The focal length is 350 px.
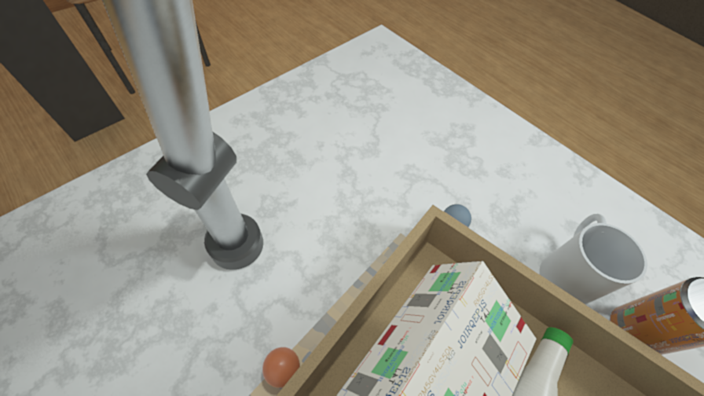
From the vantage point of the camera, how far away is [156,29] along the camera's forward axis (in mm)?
186

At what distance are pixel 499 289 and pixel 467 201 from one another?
0.804 feet

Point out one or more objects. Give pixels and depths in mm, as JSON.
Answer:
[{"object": "mug", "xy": [603, 254], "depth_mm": 474}, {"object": "ball", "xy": [280, 366], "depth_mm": 387}]

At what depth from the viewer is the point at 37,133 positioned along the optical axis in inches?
60.04

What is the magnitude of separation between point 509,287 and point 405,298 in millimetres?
137

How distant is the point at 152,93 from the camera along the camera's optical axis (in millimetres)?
227

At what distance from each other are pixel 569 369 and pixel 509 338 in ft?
0.586

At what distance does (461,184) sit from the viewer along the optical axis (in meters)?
0.582

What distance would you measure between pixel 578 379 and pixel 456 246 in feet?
0.698

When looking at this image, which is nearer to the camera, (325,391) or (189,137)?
(189,137)

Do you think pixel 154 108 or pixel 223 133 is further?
pixel 223 133

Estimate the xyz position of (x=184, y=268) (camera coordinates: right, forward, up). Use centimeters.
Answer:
(-23.2, 48.5, -9.7)

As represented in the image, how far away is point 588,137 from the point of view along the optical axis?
65.32 inches

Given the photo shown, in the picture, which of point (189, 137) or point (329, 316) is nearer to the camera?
point (189, 137)

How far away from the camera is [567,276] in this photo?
1.466 feet

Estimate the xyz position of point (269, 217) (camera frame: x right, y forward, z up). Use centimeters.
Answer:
(-12.6, 53.4, -2.9)

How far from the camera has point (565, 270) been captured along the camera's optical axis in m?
0.448

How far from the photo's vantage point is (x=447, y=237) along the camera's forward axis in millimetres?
477
